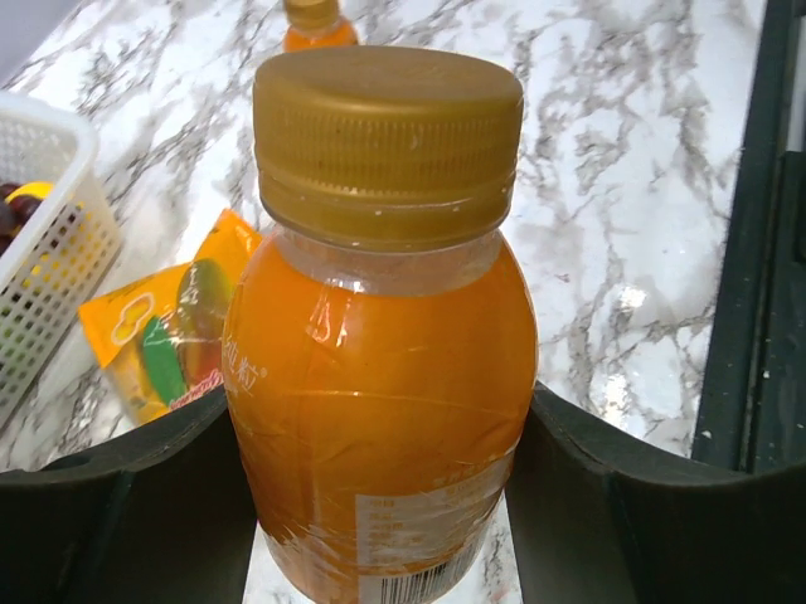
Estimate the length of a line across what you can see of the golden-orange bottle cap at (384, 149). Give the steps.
True size ≈ 3.6 cm
Opposite edges: (256, 149), (516, 149)
Size in pixels = 516 - 256 = 260 px
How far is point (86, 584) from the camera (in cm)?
6.3
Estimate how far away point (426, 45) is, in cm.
49.1
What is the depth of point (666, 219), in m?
0.390
